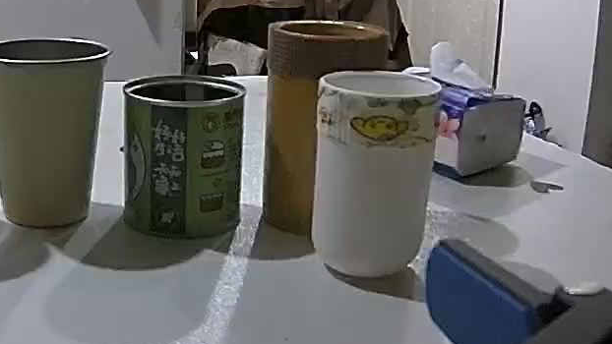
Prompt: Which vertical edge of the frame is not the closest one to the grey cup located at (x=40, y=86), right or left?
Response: Right.

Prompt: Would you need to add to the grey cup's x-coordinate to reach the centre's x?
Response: Yes.

